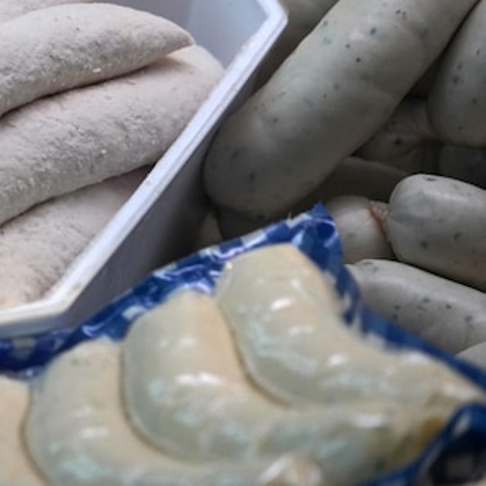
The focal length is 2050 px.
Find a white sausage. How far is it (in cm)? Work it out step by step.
Pixel: (322, 340)
Endpoints: (217, 281), (449, 411)
Apparent span = √((449 − 217)² + (411 − 281)²) = 266 px
Real span ≈ 6.7 cm
Distance = focal length × real span / apparent span = 2050 × 6.7 / 266 = 51.6 cm
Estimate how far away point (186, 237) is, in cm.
69.0
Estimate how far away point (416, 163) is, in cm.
69.0
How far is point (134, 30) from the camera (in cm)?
64.3
